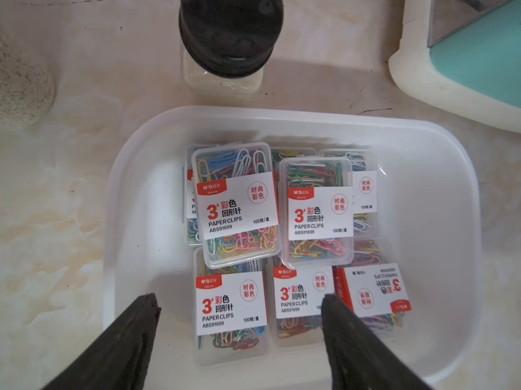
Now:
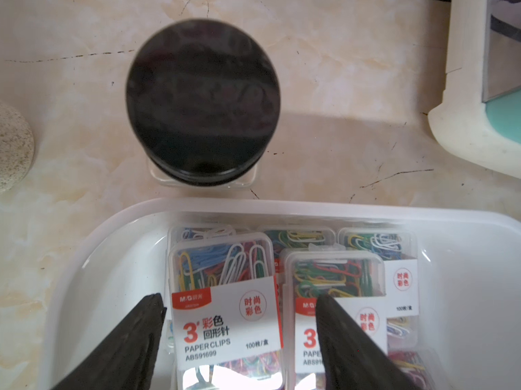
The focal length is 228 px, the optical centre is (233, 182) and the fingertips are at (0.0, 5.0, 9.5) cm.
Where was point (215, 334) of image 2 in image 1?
[231, 213]
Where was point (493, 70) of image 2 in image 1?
[436, 20]
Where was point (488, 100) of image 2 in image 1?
[432, 45]
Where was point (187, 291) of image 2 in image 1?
[208, 181]
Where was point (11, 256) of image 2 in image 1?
[42, 181]
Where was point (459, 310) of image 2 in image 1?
[406, 212]
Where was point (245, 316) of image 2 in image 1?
[251, 200]
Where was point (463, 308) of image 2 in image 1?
[409, 211]
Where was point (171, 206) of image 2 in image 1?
[194, 112]
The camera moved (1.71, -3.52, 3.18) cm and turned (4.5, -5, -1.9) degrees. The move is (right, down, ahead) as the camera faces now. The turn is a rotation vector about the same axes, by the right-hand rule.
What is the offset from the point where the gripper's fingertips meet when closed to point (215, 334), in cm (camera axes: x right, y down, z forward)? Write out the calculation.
Match in image 1: (231, 213)
Lens distortion: small
With the camera's turn undone = (231, 213) rotated by (-4.5, 5, 1.9) degrees = (250, 232)
Disparity in y = 232 - 334 = -102 px
Pixels from centre = 232 - 182 = 50 px
Depth = (focal length * move down - pixels from centre * move ahead) / disparity = (228 * (-3.52) - 50 * 3.18) / (-102) = (-802.56 - 159) / (-102) = -961.56 / (-102) = 9.4 cm
Right of the camera ~ -0.7 cm
Down from the camera ~ 5.9 cm
Offset = (right, down, depth) - fingertips = (-0.7, 5.9, 9.4) - (0.0, 5.0, 9.5) = (-0.7, 0.9, -0.1) cm
Between the fingers? yes
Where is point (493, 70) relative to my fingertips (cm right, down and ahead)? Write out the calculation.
Match in image 1: (436, 20)
Lens distortion: small, but non-square pixels can throw off triangulation
Depth by eye ~ 15.1 cm
Right of the camera ~ 17.3 cm
Down from the camera ~ -7.0 cm
Offset = (right, down, depth) - fingertips = (17.3, -7.0, 15.1) - (0.0, 5.0, 9.5) = (17.3, -12.0, 5.6) cm
Between the fingers? no
